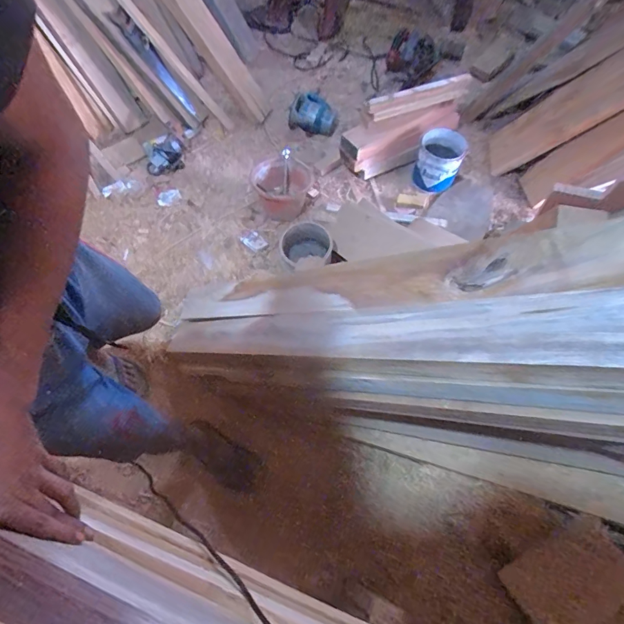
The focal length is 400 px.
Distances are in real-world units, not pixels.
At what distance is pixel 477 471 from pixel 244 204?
134.2cm

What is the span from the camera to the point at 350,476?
1.09m

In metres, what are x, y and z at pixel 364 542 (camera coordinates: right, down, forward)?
(0.123, 0.537, 0.942)

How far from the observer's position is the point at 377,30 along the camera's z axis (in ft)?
7.40

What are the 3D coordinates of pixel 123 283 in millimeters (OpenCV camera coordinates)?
(-345, -53, 742)

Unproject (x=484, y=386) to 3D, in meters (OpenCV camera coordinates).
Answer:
(0.256, 0.110, 0.599)

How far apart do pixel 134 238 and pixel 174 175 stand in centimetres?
36.5

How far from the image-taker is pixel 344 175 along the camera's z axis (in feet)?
5.82

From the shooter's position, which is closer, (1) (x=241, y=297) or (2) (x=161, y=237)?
(1) (x=241, y=297)

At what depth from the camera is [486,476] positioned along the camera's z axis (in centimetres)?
80.9

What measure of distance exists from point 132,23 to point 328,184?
3.149ft

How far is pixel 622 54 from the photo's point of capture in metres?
1.38

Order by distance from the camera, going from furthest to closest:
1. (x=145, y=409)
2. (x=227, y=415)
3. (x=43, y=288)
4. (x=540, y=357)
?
(x=227, y=415) > (x=145, y=409) > (x=540, y=357) > (x=43, y=288)

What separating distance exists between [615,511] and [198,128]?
6.613ft

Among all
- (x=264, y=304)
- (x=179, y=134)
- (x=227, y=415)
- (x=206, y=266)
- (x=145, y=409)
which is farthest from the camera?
(x=179, y=134)

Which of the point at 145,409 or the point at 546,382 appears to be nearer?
the point at 546,382

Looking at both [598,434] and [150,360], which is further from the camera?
[150,360]

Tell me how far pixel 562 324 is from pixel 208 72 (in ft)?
6.67

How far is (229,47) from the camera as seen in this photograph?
1.68m

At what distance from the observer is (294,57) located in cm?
214.8

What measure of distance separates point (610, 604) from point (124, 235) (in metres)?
1.68

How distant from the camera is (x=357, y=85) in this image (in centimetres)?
203.4

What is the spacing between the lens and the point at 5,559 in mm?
361
